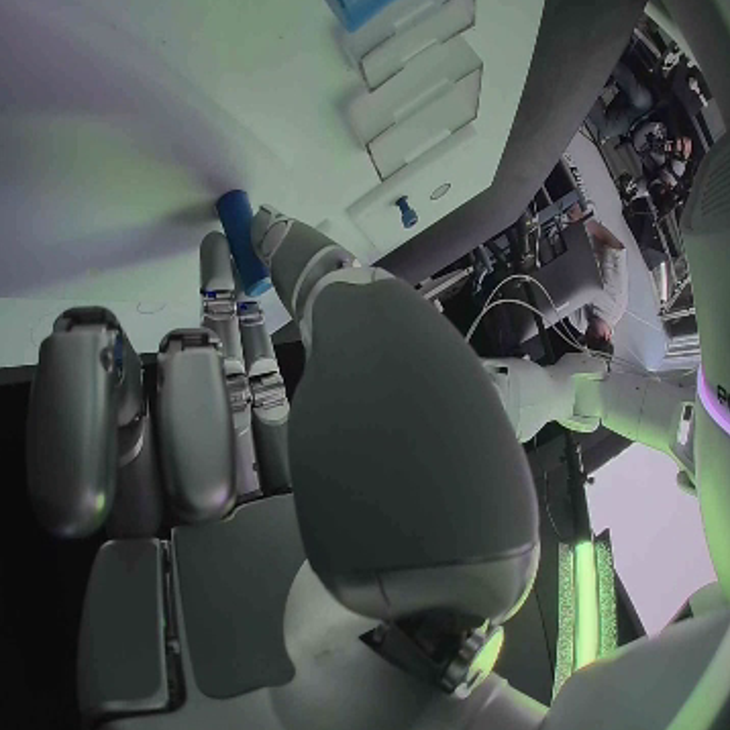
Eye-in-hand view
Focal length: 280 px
**Question:** please estimate depth for the spot at (215, 170)
Answer in a sentence.
**Answer:** Measured from the camera, the spot at (215, 170) is 10 centimetres away.

**Question:** closer one? the spot at (170, 286) / the small blue peg located at (245, 237)
Answer in a sentence.
**Answer:** From the camera's viewpoint, the closer of the spot at (170, 286) and the small blue peg located at (245, 237) is the small blue peg located at (245, 237).

**Question:** Estimate the distance between the camera and the spot at (345, 84). Answer in a sentence.
**Answer:** The spot at (345, 84) has a depth from the camera of 9 centimetres.

**Question:** How far is the spot at (178, 160) from me, looking through this camera? Answer in a sentence.
**Answer:** The depth of the spot at (178, 160) is 8 centimetres.

**Question:** distance camera the spot at (86, 245)
Answer in a sentence.
**Answer:** The spot at (86, 245) appears at a camera distance of 8 centimetres.

**Question:** Taking 7 centimetres as the threshold, is the spot at (323, 176) beyond it from the camera? Reply YES or NO.
**Answer:** YES

**Question:** how far away is the spot at (74, 300) from the camera in this shot
Answer in a sentence.
**Answer:** The depth of the spot at (74, 300) is 10 centimetres.

